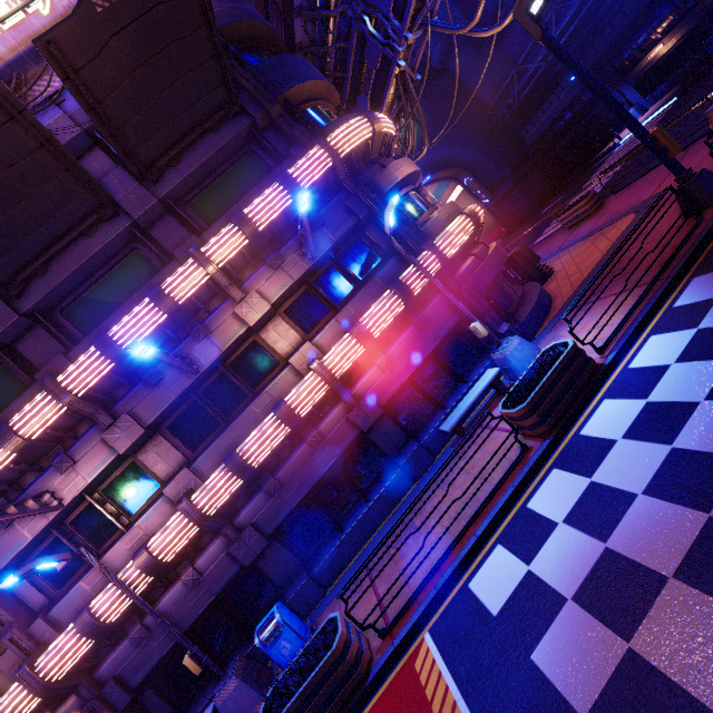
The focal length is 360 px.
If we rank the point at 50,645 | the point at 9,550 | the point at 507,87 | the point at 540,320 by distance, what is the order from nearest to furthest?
the point at 50,645 → the point at 9,550 → the point at 540,320 → the point at 507,87

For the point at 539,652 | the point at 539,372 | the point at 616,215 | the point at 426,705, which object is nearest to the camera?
the point at 539,652

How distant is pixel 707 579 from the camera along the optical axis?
387 cm

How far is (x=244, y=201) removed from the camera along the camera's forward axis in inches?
444

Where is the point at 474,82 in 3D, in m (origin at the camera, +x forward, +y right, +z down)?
(37.28, 12.29, -28.60)

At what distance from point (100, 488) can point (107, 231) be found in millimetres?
7546

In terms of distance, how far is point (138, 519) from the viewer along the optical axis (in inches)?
391

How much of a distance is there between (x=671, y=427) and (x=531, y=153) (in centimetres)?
4140

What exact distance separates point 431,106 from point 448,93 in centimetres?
258

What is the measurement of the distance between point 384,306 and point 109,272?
8657 millimetres

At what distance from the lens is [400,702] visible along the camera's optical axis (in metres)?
5.81

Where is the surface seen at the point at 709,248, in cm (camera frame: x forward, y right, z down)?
(834, 824, -251)

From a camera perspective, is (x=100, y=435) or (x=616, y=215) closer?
(x=100, y=435)

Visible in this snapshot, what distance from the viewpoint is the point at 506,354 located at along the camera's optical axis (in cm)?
1046

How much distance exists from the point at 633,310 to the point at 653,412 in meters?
3.51

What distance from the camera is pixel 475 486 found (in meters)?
8.35

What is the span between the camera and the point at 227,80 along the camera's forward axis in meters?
10.6

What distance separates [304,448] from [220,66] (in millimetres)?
11338

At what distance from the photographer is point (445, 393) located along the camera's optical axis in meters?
12.1

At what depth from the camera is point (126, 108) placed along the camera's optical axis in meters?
9.07

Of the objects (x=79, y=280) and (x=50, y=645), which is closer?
(x=50, y=645)

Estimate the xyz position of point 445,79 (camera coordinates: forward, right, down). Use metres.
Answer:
(37.91, 9.42, -29.44)

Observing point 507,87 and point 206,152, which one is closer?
point 206,152
